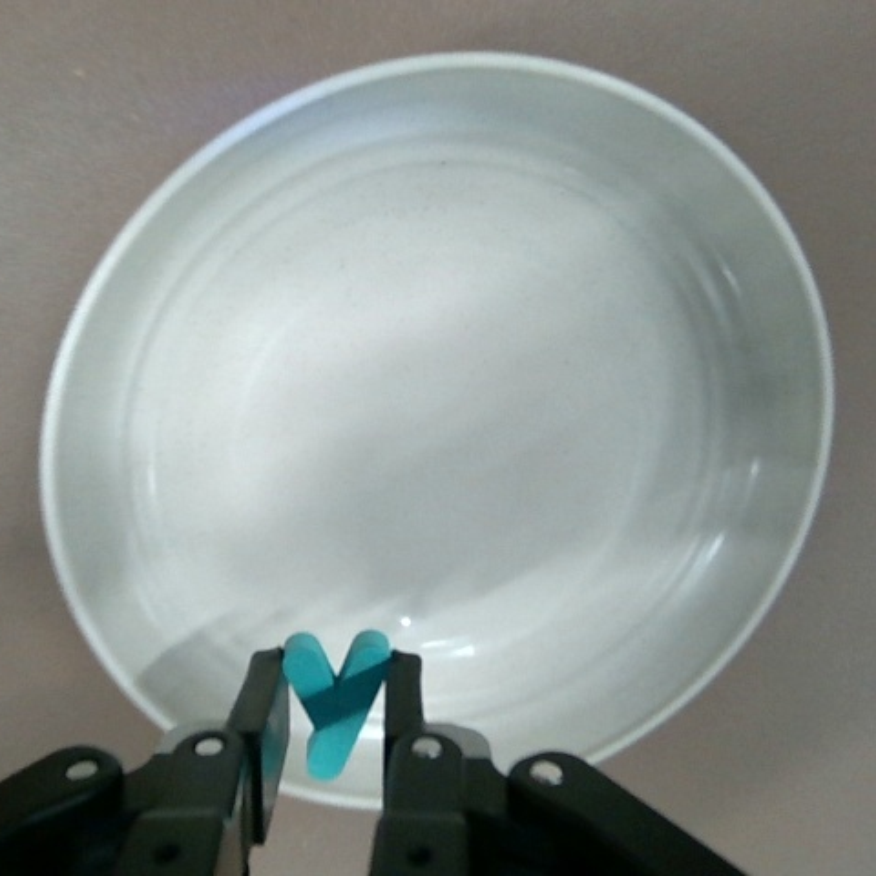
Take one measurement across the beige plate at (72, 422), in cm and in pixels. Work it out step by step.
Actual size: about 19.1 cm
Edges: (56, 362), (829, 441)
Size in pixels = sqrt((829 - 56)^2 + (441 - 362)^2) = 777 px
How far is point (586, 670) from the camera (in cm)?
22.0
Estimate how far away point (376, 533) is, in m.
0.200
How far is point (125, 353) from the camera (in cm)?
16.2
